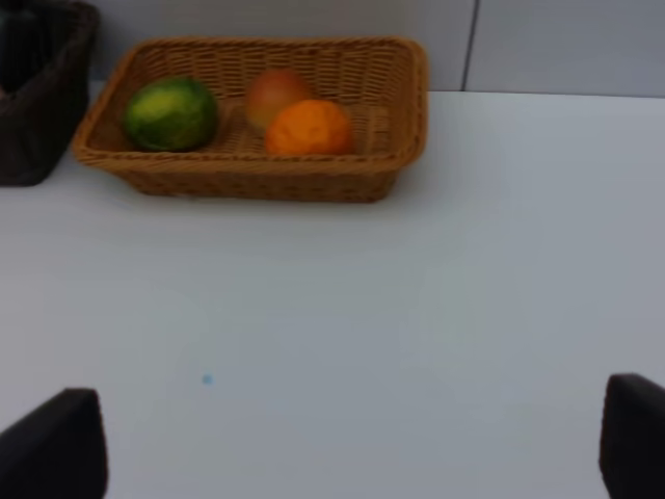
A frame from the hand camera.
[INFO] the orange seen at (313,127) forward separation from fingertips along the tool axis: 16 in
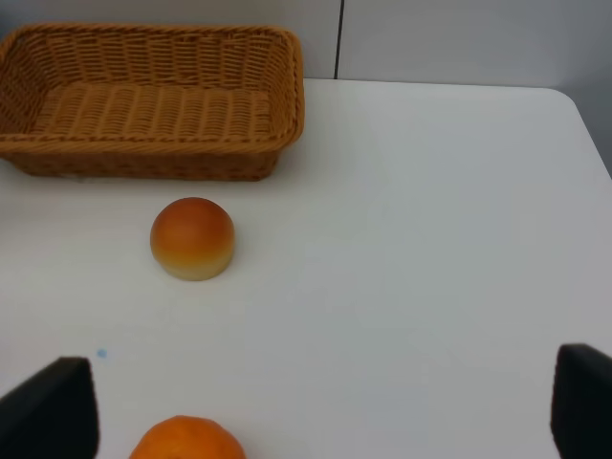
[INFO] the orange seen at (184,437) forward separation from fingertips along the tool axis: 6 in
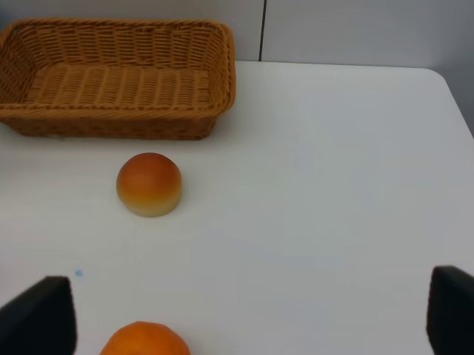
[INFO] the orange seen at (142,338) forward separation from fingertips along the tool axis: 6 in
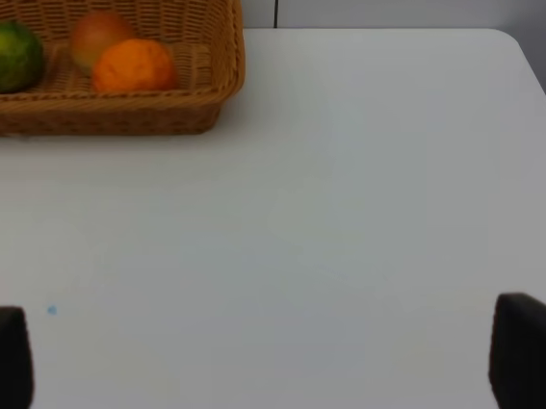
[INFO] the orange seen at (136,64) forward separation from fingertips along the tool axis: 16 in
